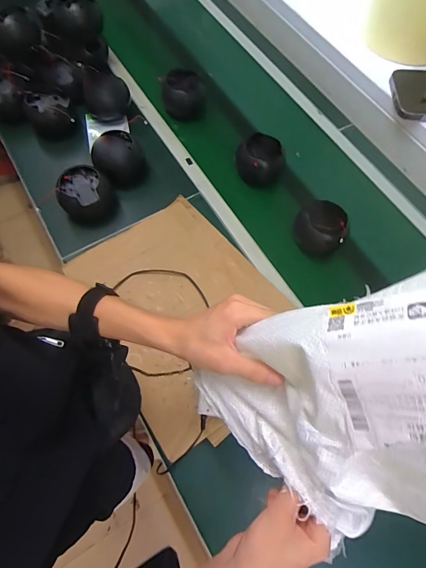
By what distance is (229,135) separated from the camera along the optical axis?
1.036 meters

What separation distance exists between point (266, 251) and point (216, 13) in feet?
3.388

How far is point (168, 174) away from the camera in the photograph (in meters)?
0.925

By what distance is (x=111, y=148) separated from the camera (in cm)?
84.8

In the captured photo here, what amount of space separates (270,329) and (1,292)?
302mm

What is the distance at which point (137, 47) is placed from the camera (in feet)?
4.514

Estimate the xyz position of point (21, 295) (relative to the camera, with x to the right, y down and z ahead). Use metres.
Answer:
(-0.218, 0.013, 0.381)

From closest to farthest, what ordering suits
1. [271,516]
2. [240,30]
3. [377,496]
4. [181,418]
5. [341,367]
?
[341,367] → [377,496] → [271,516] → [181,418] → [240,30]

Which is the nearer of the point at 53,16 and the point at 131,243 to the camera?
the point at 131,243

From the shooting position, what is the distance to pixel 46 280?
1.285 ft

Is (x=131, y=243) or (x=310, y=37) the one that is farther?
(x=131, y=243)

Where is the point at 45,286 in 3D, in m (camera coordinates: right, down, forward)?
(-0.193, 0.003, 0.387)

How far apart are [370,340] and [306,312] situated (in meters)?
0.066

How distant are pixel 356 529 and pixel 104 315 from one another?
0.332 metres

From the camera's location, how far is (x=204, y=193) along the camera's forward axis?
0.912m

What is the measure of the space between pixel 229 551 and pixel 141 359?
44.1 centimetres

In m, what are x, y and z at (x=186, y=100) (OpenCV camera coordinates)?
(-0.080, -0.549, 1.003)

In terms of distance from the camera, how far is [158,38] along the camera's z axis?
4.145ft

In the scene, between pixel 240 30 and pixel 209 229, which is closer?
pixel 209 229

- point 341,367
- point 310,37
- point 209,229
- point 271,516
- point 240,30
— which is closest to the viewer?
point 341,367

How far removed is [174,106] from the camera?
1013 millimetres

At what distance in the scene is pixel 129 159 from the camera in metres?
0.884

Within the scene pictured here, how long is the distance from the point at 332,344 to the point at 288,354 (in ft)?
0.150
